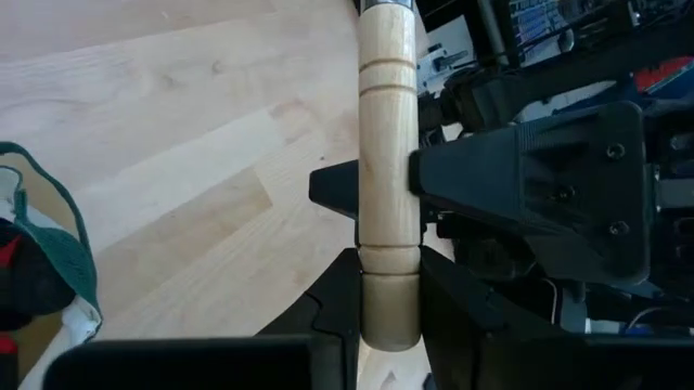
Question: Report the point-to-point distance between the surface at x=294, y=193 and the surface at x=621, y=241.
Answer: About 32.9 cm.

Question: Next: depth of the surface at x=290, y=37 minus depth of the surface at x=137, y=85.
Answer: About 12.9 cm.

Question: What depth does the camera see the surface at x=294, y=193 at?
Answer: About 40.1 cm.

